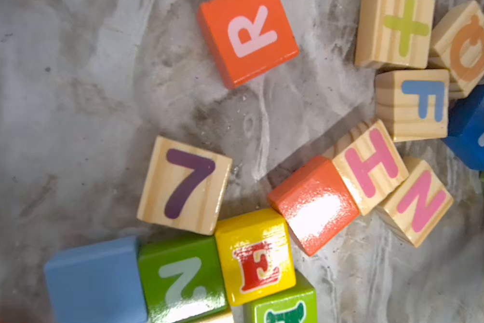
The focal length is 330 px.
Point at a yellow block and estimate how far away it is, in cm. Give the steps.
Position in the image: (252, 237)
Endpoints: (220, 263), (291, 249)
Size in the image = √((291 − 220)² + (263 − 249)²) = 72 px
True size ≈ 2.9 cm
Distance = focal length × true size / size in the image = 330 × 2.9 / 72 = 13.3 cm
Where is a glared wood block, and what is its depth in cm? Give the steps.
Position in the image: (397, 9)
Endpoints: (359, 22), (430, 30)
Size in the image = √((430 − 359)² + (30 − 22)²) = 71 px
True size ≈ 3.2 cm
Distance = focal length × true size / size in the image = 330 × 3.2 / 71 = 14.9 cm
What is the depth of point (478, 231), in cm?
18.9
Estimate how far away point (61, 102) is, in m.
0.120
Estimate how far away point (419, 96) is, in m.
0.147
